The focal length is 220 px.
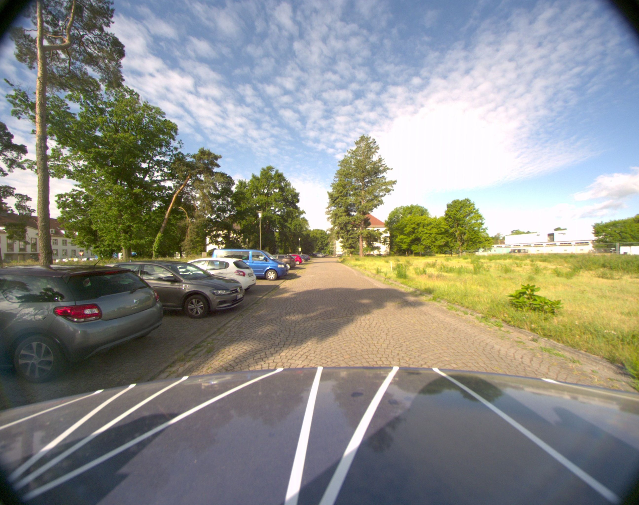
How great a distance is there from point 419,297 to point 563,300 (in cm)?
387

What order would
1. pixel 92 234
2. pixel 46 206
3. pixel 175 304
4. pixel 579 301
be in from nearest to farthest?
pixel 175 304
pixel 579 301
pixel 46 206
pixel 92 234

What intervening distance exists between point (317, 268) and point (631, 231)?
122 metres

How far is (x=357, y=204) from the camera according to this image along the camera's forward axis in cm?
5041

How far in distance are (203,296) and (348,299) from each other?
176 inches

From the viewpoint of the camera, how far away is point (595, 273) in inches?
448

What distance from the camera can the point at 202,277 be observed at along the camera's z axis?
22.9 ft

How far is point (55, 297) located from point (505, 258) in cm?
4183

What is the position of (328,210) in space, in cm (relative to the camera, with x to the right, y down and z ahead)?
(217, -1165, 5900)

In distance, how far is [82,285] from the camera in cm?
326

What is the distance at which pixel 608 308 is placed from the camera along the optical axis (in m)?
5.90

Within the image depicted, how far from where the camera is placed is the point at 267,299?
8.74 m

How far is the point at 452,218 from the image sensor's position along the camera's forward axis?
43.2 metres

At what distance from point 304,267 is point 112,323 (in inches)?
960

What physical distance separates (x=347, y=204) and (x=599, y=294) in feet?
158

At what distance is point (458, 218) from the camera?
41.6 m

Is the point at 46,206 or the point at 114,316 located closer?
the point at 114,316

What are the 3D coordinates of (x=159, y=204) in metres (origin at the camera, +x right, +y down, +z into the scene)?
(-29.77, -9.37, 41.36)

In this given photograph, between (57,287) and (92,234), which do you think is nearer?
(57,287)

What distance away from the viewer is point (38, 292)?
2810 mm

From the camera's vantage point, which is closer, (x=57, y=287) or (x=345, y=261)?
(x=57, y=287)

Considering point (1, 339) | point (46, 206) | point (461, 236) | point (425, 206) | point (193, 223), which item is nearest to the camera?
point (1, 339)

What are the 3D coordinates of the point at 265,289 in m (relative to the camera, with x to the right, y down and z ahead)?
(-2.81, 1.73, 11.42)
